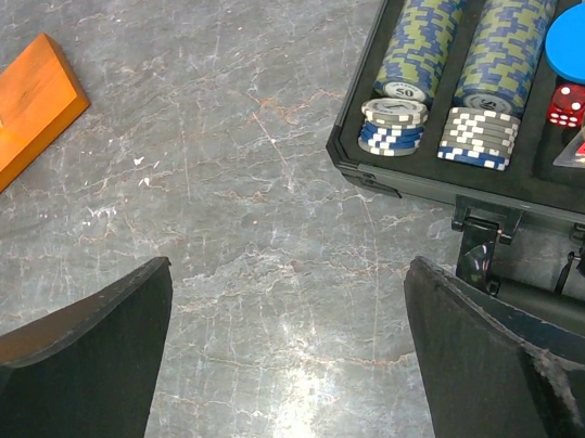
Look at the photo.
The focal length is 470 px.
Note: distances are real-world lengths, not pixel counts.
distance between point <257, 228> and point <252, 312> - 0.065 m.
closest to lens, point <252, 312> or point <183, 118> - Point <252, 312>.
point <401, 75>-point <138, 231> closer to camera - Point <401, 75>.
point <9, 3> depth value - 0.597 m.
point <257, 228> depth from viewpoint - 0.369 m.
